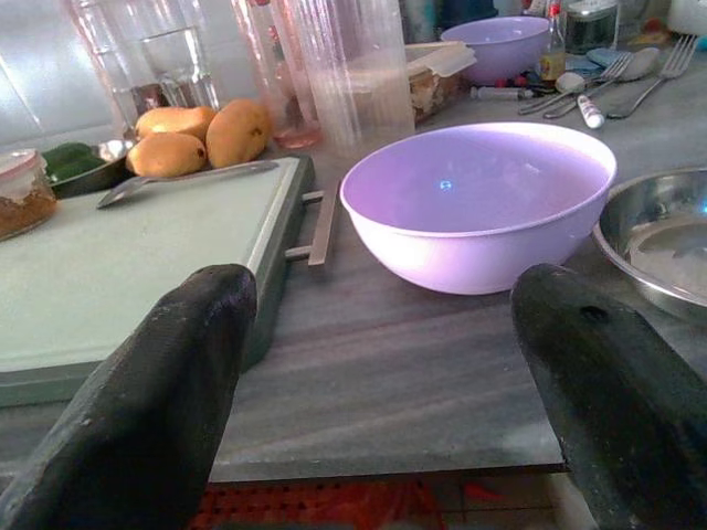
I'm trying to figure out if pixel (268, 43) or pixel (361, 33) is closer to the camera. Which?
Pixel (361, 33)
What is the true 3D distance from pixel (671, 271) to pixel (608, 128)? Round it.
Approx. 0.23 meters
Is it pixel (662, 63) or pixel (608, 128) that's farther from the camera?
Pixel (662, 63)
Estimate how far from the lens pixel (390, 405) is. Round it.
Approx. 0.20 meters
